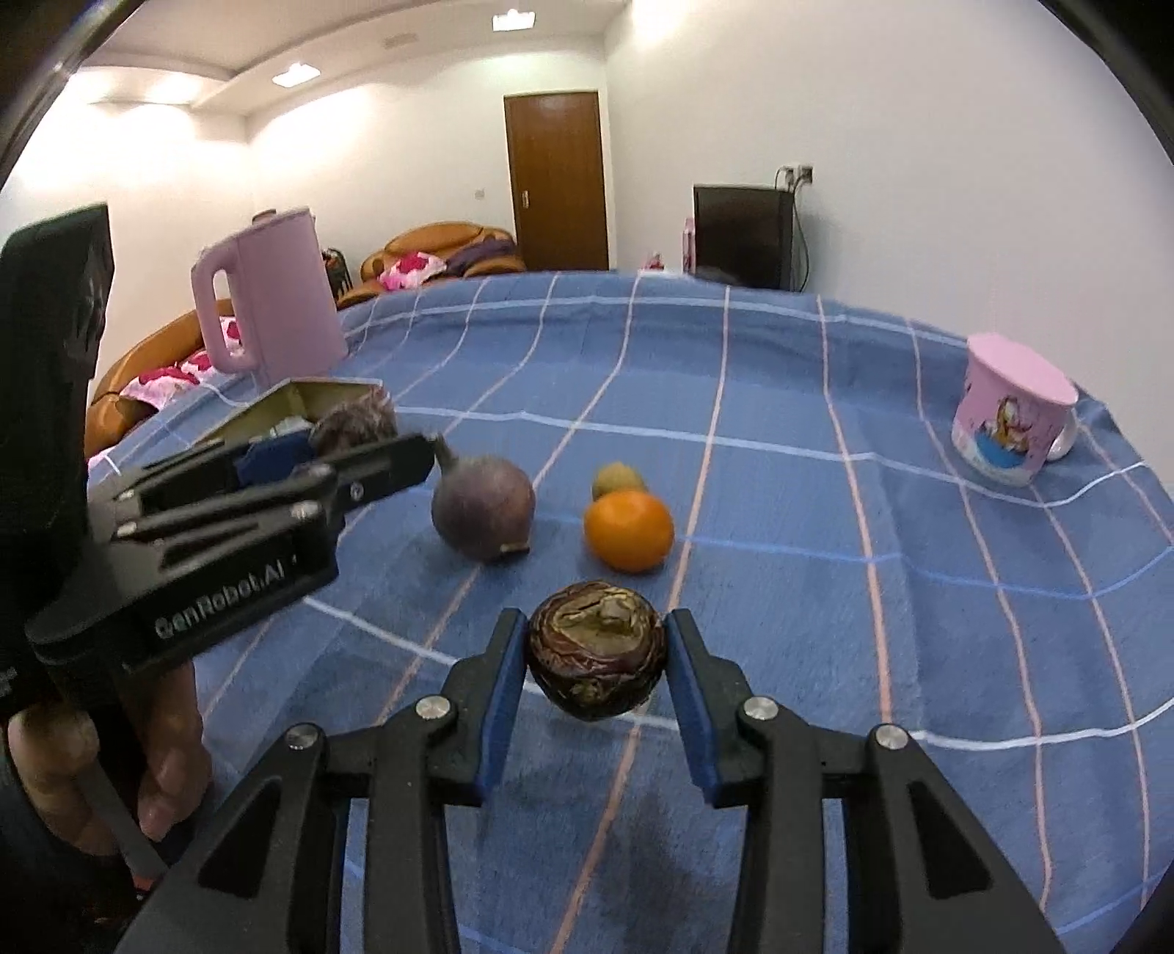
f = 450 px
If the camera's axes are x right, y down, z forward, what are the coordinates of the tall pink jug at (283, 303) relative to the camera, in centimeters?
[-35.8, -23.4, 39.5]
